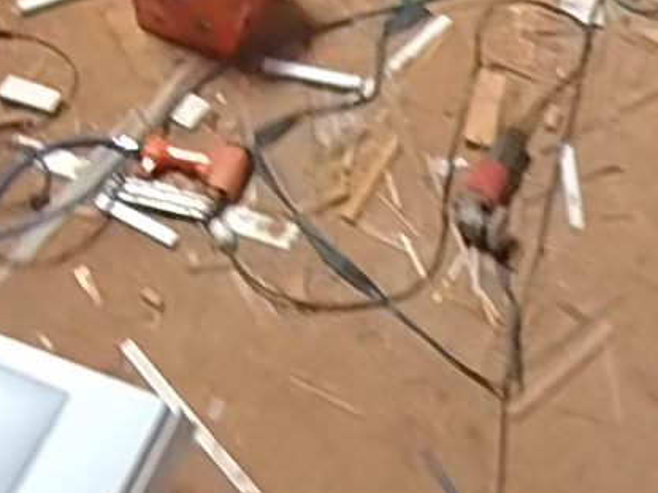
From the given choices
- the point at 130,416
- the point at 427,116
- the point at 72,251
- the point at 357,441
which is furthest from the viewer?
the point at 427,116

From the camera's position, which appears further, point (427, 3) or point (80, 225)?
point (427, 3)

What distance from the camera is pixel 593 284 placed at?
1628mm

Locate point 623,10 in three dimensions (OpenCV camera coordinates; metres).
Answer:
(0.588, -0.473, 1.957)

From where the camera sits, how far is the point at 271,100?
182.9 centimetres

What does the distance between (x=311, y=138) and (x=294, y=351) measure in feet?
1.45

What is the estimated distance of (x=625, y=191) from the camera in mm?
1724

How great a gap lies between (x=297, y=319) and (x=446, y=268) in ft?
0.91

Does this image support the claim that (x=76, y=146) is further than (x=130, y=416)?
Yes

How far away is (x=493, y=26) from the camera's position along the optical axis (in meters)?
1.91

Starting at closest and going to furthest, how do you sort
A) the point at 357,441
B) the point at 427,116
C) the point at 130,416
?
1. the point at 130,416
2. the point at 357,441
3. the point at 427,116

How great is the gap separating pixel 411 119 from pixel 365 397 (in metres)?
0.57

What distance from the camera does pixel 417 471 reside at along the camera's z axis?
4.744 ft

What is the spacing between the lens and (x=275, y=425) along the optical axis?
148.6 centimetres

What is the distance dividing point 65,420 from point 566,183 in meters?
0.99

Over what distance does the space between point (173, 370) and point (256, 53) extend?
68.1 centimetres

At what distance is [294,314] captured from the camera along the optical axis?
5.161 feet

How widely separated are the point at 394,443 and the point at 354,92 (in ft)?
2.31

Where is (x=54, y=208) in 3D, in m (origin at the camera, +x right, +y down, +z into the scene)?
(-0.494, -0.068, 1.665)

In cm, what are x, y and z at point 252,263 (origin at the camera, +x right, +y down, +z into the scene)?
(-13.3, 3.1, 161.5)

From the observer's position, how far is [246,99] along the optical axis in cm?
182.5

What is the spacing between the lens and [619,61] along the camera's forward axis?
1.87 m
